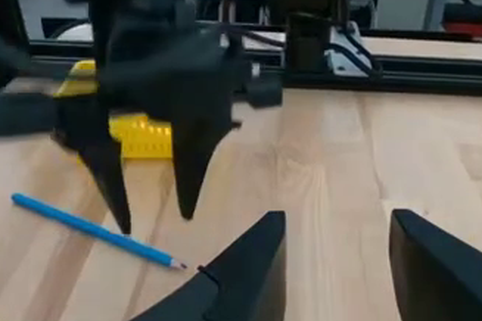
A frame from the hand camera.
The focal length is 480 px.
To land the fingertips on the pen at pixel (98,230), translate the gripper 162 millimetres to the left, 135 millimetres down and 225 millimetres forward.
